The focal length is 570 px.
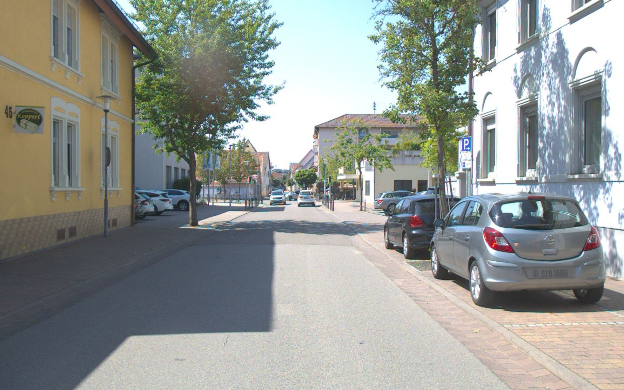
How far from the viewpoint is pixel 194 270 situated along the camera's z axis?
486 inches

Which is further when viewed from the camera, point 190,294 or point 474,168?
point 474,168

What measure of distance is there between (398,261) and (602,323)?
662cm

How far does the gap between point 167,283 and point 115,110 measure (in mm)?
12660

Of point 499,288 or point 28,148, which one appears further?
point 28,148

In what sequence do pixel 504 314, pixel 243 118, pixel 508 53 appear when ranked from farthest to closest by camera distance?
pixel 243 118
pixel 508 53
pixel 504 314

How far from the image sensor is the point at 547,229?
23.0ft

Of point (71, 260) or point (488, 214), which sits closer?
point (488, 214)

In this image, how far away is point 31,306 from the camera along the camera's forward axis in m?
8.93

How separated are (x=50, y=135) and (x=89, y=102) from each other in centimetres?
358

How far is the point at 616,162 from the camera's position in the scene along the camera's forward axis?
10.2m

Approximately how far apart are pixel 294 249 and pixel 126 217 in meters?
9.92

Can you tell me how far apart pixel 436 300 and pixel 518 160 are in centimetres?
682

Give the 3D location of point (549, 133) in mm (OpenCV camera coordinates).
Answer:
(5319, -1315, 12667)

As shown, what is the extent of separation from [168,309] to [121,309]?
2.65 feet

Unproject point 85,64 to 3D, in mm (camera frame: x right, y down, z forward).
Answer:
(-7254, -3975, 18127)

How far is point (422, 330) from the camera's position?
22.3 ft

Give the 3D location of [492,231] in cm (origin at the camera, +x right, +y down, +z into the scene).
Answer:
(243, 47, 764)

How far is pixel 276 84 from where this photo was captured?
2810 centimetres

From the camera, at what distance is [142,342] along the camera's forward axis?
6538 mm

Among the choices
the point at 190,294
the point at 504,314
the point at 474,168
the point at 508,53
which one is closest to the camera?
the point at 504,314

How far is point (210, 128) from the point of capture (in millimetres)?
26881

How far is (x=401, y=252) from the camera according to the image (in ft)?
47.5
